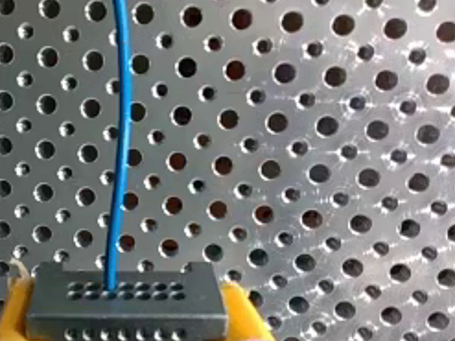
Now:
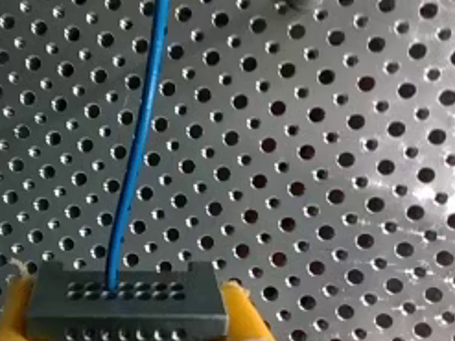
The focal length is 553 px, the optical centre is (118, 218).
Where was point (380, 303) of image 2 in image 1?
[312, 151]
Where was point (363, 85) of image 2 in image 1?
out of view
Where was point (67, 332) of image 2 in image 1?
moved
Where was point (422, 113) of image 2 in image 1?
out of view
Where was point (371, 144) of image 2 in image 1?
out of view
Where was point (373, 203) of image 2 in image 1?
[290, 23]
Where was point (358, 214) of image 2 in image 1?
[272, 39]
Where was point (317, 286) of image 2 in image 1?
[233, 142]
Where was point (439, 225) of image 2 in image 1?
[375, 38]
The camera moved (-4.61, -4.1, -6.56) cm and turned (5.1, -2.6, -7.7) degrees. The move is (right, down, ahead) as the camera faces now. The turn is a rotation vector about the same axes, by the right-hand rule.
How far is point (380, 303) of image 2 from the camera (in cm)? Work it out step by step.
In image 1: (312, 151)
Lens distortion: small
Without the rotation = (312, 151) rotated by (-5.1, 2.6, 7.7) degrees = (344, 228)
Shift in y = 228 - 303 = -75 px
Pixels from centre = 228 - 218 = 10 px
Depth = (focal length × move down - pixels from centre × move ahead) / shift = (553 × (-4.1) - 10 × (-6.56)) / (-75) = (-2267.3 - (-65.6)) / (-75) = -2201.7 / (-75) = 29.4 cm
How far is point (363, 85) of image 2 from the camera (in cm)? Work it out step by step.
In image 1: out of view, so can't triangulate
Depth ≈ 29.1 cm
